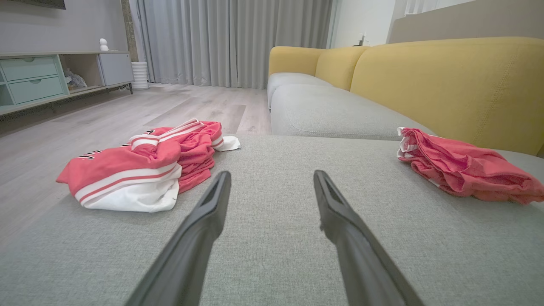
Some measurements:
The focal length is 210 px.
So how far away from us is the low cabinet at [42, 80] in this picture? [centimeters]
150 centimeters

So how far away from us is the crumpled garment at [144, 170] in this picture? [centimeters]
24 centimeters

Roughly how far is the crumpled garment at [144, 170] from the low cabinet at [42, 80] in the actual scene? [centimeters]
217 centimeters

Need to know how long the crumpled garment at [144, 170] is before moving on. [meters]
0.25 meters

